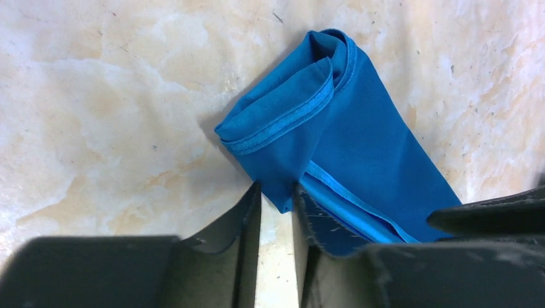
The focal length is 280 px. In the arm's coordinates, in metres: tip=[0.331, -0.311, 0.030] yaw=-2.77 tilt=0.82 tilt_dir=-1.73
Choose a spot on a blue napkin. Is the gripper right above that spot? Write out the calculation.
Blue napkin: pixel (315, 131)
Going straight down, the gripper lands at: (277, 190)
Gap right in the image: about 0.017 m
Gap up in the image: about 0.031 m
Image right, in the arm's axes = (cos(yaw), sin(yaw)) = (cos(-2.77), sin(-2.77)) = (-0.932, -0.363)
Image up, in the arm's axes = (-sin(yaw), cos(yaw)) = (0.363, -0.932)
Move = gap right * image right + gap up * image up = 0.017 * (-0.932, -0.363) + 0.031 * (0.363, -0.932) = (-0.005, -0.035) m
Goal = tip + move = (0.331, -0.311) + (-0.005, -0.035) = (0.326, -0.346) m
Distance to move = sqrt((-0.005)^2 + (-0.035)^2) = 0.035 m
Lined up (within 0.02 m)? 0.035 >= 0.02, so no
